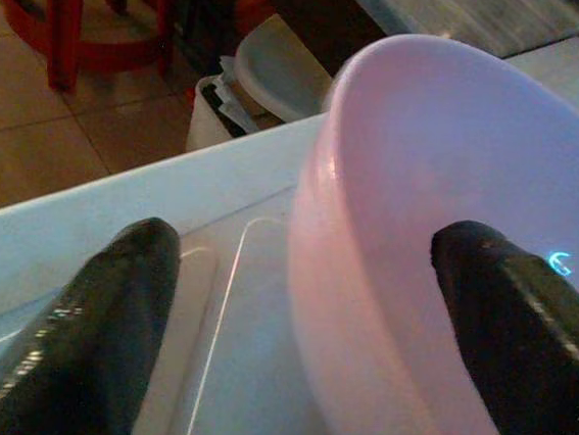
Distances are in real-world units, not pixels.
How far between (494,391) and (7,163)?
0.977 m

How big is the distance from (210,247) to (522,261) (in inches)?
3.42

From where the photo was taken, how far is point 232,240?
0.442 feet

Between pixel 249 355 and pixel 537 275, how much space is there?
0.073 m

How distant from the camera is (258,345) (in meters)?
0.115

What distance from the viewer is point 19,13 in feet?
2.999

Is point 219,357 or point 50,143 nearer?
point 219,357

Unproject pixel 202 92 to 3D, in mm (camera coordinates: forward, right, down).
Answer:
(813, -173, -248)

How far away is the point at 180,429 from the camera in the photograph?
9.9 cm

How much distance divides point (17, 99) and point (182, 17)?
1.360 feet

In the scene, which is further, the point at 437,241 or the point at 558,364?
the point at 437,241

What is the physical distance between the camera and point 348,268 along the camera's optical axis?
0.286ft

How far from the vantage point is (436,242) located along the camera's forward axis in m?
0.101

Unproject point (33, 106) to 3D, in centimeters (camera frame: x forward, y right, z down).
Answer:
(90.7, -57.5, -24.9)

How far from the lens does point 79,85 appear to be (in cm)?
98.1

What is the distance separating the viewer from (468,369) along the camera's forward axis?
0.287 ft

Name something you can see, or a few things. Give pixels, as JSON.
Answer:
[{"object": "pink bowl", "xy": [434, 230]}]

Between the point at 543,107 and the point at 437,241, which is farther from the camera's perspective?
the point at 543,107
